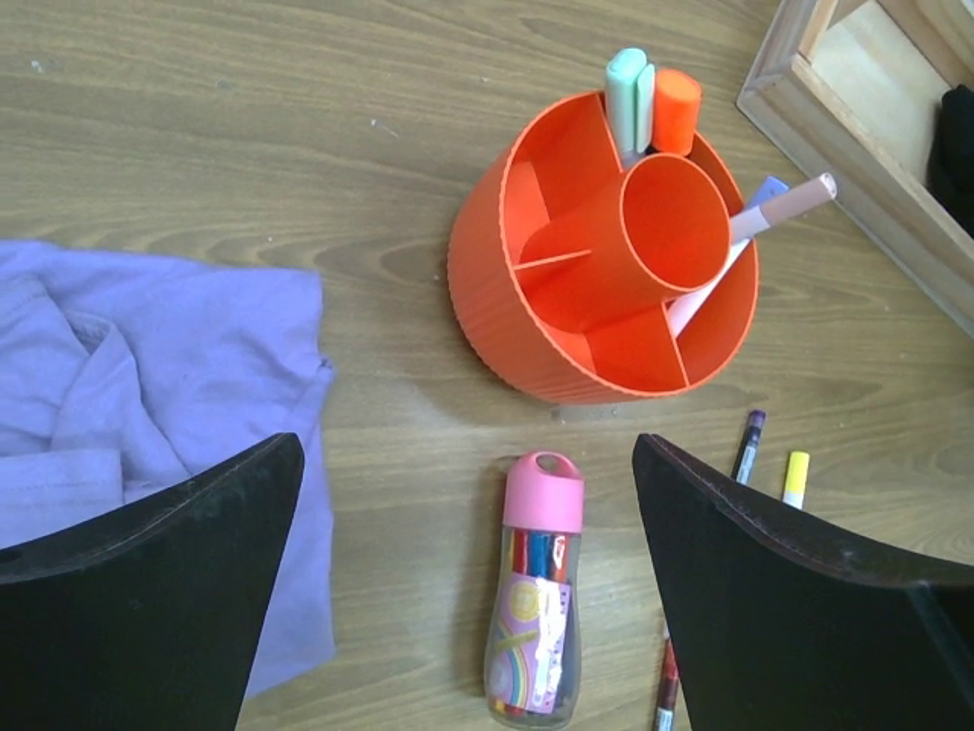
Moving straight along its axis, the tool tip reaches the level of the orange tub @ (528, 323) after 10 cm.
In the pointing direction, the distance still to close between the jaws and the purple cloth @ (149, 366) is 8 cm.
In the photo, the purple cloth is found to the left of the gripper.
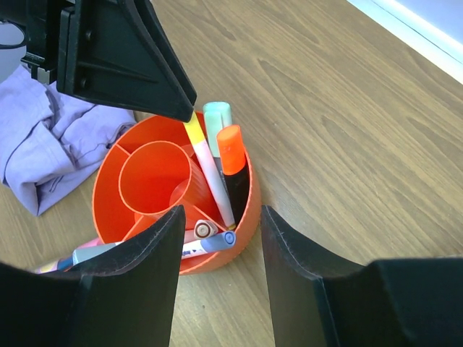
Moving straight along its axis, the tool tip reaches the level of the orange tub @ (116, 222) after 6 cm.
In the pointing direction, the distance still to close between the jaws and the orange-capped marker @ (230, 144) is 8 cm.
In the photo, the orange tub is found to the left of the gripper.
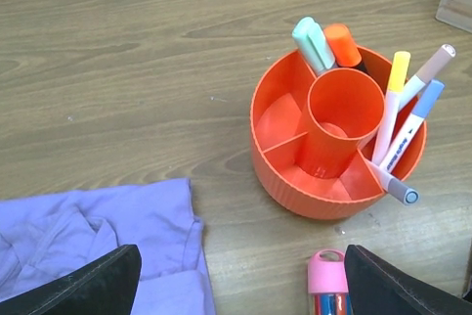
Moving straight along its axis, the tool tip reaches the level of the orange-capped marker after 23 cm.
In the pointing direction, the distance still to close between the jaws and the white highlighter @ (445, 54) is 19 cm.
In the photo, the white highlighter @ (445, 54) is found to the right of the gripper.
